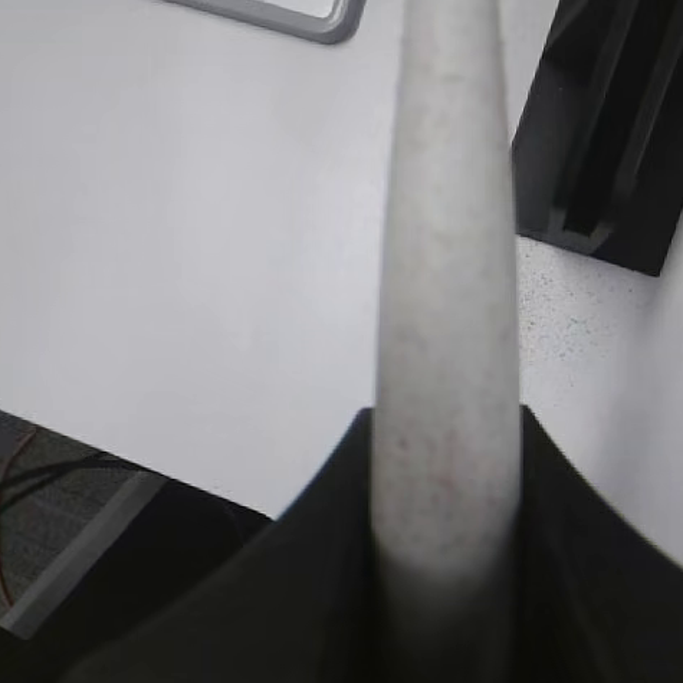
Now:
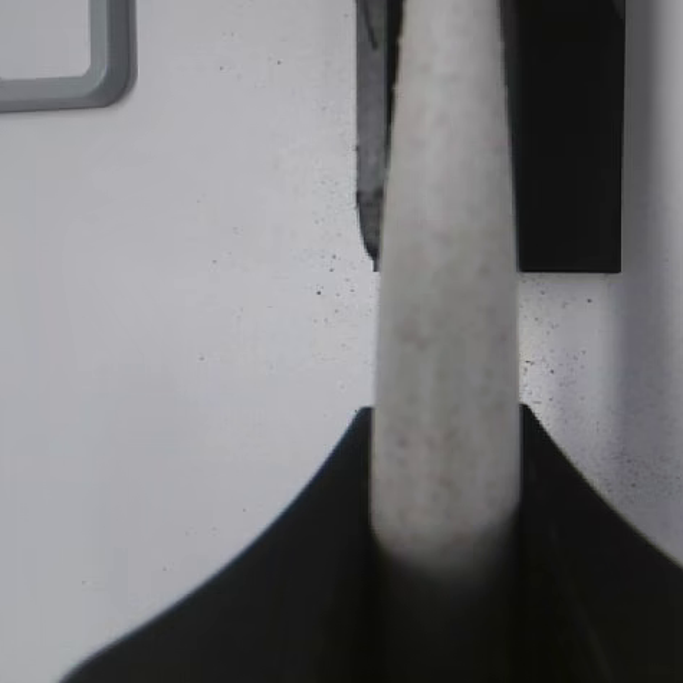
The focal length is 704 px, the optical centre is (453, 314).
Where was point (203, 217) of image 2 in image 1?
[374, 146]
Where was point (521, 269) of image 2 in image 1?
[587, 254]
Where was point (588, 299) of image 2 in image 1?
[630, 289]
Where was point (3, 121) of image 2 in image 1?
[247, 29]
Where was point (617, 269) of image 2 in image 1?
[657, 273]
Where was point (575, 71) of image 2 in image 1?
[673, 129]
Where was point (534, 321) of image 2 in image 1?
[586, 294]
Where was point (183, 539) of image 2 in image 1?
[284, 370]
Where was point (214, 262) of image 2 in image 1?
[371, 181]
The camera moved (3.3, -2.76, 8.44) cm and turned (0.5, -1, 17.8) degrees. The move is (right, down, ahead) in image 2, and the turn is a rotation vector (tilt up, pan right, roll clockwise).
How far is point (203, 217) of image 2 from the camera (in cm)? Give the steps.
Same point in image 1: (374, 146)
Lens distortion: small
With the camera's turn undone = (374, 146) rotated by (-0.5, 1, -17.8) degrees = (340, 183)
Shift in x = 340 - 203 = 137 px
Pixels from centre = 340 - 453 = -113 px
Depth = (focal length * move right - pixels from centre * move ahead) / shift = (704 * 3.3 - (-113) * 8.44) / 137 = (2323.2 - (-953.72)) / 137 = 3276.92 / 137 = 23.9 cm
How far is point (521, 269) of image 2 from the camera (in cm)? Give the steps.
Same point in image 1: (587, 254)
Lens distortion: small
With the camera's turn undone = (587, 254) rotated by (-0.5, 1, -17.8) degrees = (576, 220)
Shift in x = 576 - 521 = 55 px
Pixels from centre = 576 - 453 = 123 px
Depth = (focal length * move right - pixels from centre * move ahead) / shift = (704 * 3.3 - 123 * 8.44) / 55 = (2323.2 - 1038.12) / 55 = 1285.08 / 55 = 23.4 cm
